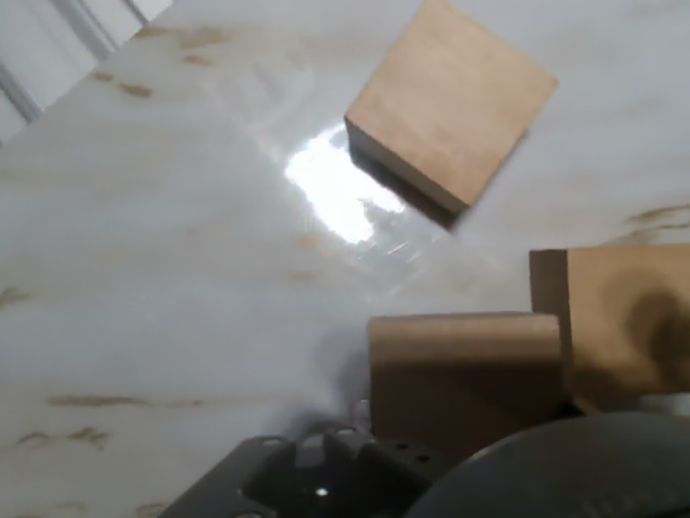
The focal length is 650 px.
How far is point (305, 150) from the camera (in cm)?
30.7
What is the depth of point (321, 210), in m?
0.31
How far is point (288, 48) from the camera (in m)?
0.31
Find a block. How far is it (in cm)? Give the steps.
Pixel: (444, 110)
Edge pixels: (382, 62), (510, 150)
Size in pixels = √((510 − 382)² + (150 − 62)²) = 155 px
Actual size ≈ 5.9 cm
Depth = focal length × actual size / size in pixels = 650 × 5.9 / 155 = 24.7 cm
